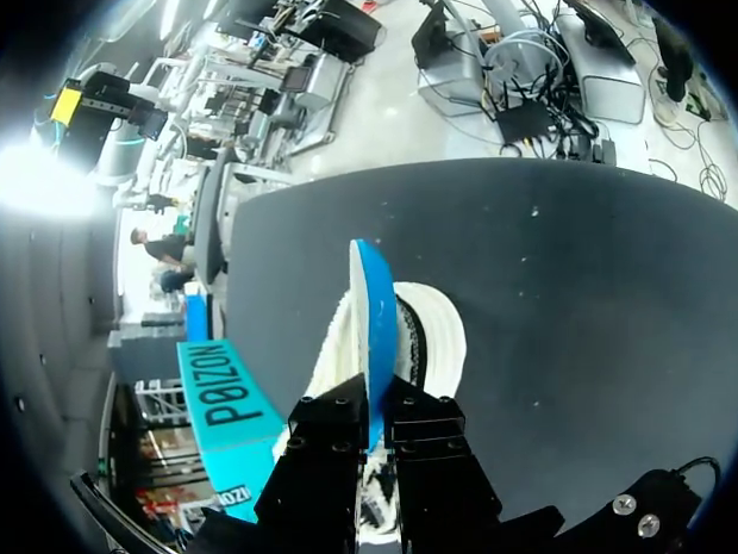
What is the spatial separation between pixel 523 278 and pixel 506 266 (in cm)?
1.3

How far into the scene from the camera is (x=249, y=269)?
46.3 centimetres

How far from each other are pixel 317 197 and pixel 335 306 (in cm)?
13.5

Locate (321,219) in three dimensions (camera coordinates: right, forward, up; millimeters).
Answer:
(-53, 276, 65)

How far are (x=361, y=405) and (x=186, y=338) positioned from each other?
1.846 metres

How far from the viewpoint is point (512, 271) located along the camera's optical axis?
0.131 m

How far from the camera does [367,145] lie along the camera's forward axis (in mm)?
1300

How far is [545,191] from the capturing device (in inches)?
4.52

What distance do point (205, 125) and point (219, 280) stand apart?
2.782 m

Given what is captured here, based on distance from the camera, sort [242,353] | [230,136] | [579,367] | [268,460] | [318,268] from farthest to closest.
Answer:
[230,136] > [242,353] > [268,460] > [318,268] > [579,367]

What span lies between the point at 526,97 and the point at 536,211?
2.807 feet

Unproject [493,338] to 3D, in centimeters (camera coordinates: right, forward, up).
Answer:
(7.6, 13.7, -3.7)

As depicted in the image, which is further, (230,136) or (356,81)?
(230,136)

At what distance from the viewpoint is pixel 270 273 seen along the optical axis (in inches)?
14.84

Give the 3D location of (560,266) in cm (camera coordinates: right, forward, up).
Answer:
(10.5, 11.0, 0.7)

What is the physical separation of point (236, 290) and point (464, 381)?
54.3cm

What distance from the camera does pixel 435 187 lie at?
172 millimetres

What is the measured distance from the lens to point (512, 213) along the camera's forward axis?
0.131m

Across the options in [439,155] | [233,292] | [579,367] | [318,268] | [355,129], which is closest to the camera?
[579,367]

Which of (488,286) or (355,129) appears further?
(355,129)

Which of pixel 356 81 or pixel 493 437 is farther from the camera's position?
pixel 356 81

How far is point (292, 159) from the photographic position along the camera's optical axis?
198.5 cm

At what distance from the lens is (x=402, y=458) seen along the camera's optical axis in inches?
2.38
